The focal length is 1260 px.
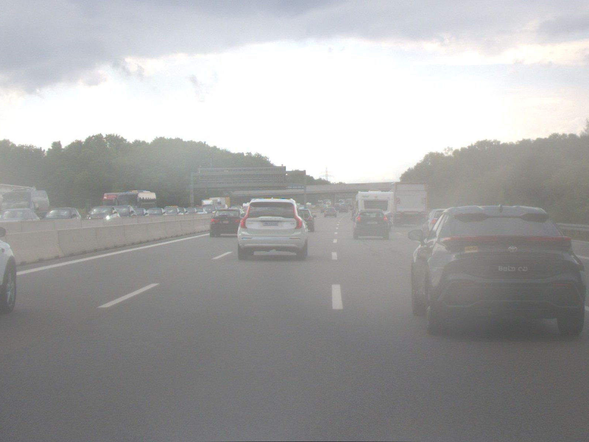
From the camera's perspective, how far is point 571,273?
1300 centimetres

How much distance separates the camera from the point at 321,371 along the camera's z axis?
12.0 metres

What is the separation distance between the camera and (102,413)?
935 centimetres

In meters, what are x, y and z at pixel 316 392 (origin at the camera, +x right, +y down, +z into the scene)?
(0.18, 1.42, 10.55)

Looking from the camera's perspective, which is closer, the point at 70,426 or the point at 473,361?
the point at 70,426

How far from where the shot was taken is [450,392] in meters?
10.5

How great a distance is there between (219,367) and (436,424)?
338 cm

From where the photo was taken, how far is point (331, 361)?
41.3 feet

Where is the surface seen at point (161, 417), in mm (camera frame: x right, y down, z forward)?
(-974, 1427, 9246)

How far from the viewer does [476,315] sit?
1301 centimetres

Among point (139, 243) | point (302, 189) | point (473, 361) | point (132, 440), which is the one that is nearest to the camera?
point (132, 440)

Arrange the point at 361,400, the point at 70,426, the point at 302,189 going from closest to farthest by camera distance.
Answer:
the point at 70,426 → the point at 361,400 → the point at 302,189

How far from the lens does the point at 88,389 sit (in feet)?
35.4

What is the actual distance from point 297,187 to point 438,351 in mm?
20660

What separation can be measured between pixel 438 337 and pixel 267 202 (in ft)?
69.8

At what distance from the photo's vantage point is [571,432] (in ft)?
28.7

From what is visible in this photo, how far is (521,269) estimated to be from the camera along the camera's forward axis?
13.0 m

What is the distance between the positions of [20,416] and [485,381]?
4.14 m

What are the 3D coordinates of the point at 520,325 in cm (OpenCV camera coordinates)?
(233, 106, 1298)

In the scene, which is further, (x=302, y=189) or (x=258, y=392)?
(x=302, y=189)

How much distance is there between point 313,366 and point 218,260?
21895mm

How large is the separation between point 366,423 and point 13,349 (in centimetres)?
582

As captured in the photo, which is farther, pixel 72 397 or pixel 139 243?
pixel 139 243
